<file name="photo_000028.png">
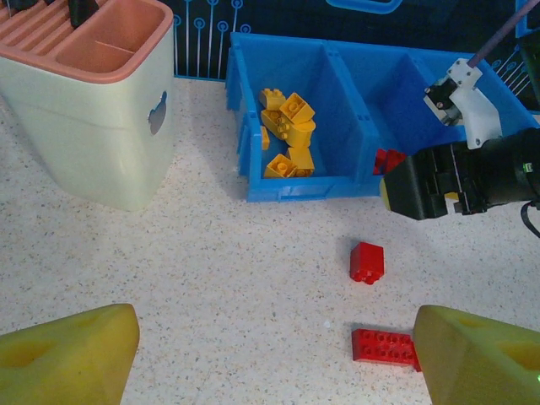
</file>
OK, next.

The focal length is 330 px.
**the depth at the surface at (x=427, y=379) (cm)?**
8.7 cm

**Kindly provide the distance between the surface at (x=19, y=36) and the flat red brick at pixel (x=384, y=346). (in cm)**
44.6 cm

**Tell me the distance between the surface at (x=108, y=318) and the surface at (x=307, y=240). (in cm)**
37.1 cm

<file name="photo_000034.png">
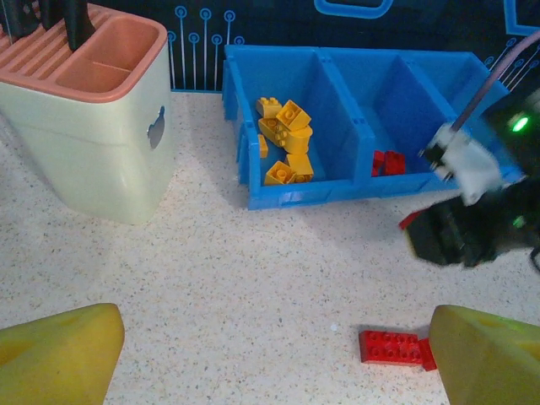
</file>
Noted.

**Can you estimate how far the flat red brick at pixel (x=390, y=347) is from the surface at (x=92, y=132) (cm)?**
37.0 cm

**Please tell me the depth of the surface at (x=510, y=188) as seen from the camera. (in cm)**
27.8 cm

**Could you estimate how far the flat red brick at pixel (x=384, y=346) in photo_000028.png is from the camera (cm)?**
36.2 cm

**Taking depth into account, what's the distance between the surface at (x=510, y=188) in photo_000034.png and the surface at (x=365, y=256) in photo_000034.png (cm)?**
20.3 cm

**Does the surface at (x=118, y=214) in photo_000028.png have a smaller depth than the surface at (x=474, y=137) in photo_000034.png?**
yes

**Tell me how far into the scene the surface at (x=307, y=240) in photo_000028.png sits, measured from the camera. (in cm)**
43.9 cm

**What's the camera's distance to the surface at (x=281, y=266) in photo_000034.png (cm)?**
41.8 cm

